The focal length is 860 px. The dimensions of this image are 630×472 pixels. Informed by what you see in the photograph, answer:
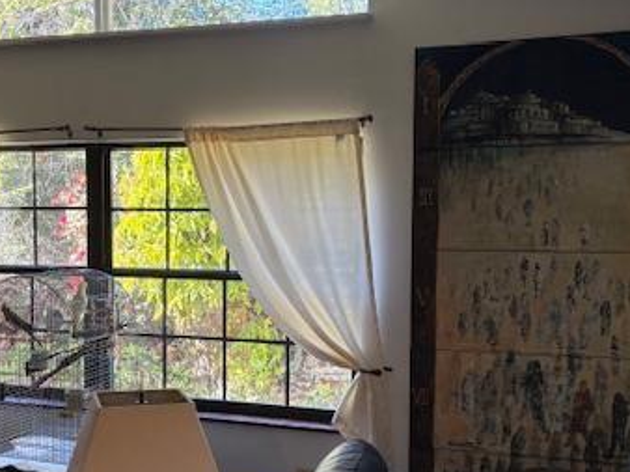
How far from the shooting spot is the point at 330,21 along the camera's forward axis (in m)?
3.65

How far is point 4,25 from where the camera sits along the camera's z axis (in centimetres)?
415

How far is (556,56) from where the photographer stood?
132 inches

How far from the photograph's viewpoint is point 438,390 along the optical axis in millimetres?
3505

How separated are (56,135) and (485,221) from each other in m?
2.01

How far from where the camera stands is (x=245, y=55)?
3.77 metres

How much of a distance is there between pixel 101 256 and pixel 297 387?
3.68ft

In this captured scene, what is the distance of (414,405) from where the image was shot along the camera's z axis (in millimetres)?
3537

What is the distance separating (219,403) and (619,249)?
1.81 meters

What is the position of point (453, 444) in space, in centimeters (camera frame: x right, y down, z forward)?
(56, 85, 349)

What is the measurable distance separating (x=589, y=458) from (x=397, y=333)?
2.83ft

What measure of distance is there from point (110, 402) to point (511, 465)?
88.0 inches

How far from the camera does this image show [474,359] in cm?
346

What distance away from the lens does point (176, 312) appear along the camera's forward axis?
394cm

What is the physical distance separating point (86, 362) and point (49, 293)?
0.34 metres

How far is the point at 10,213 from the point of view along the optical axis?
4.16 m

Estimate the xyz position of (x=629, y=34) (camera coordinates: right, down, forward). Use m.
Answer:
(1.13, -0.72, 3.28)

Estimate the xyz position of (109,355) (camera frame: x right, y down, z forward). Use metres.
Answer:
(-0.93, 0.54, 3.76)
